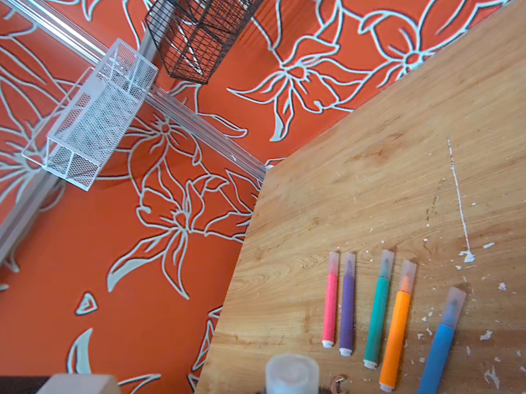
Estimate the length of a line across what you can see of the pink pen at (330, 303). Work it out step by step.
True size ≈ 13.6 cm
Endpoints: (327, 347), (335, 251)
Apparent size = √((335 − 327)² + (347 − 251)²) = 96 px
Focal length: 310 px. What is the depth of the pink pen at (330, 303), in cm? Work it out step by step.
Depth = focal length × true size / apparent size = 310 × 13.6 / 96 = 43.9 cm
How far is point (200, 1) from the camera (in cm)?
57.0
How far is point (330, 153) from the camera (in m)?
0.659
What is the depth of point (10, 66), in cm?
62.6
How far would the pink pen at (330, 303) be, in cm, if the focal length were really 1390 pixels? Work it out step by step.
Depth = focal length × true size / apparent size = 1390 × 13.6 / 96 = 196.9 cm
